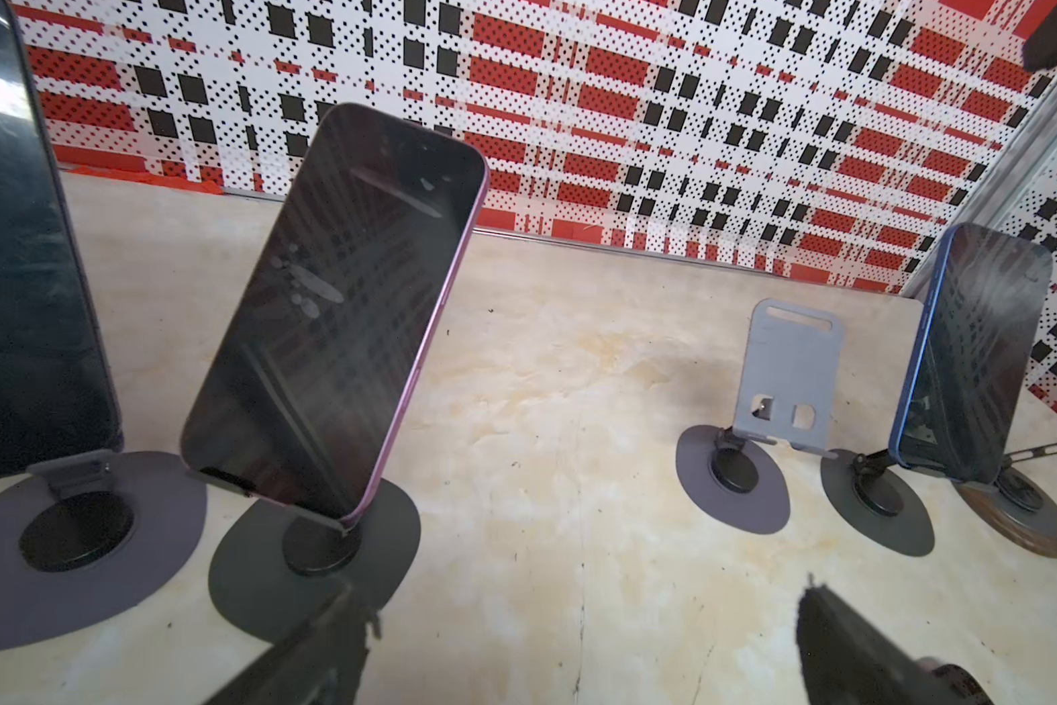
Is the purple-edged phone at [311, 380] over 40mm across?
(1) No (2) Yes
(2) Yes
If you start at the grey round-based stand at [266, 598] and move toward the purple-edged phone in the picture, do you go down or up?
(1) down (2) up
(2) up
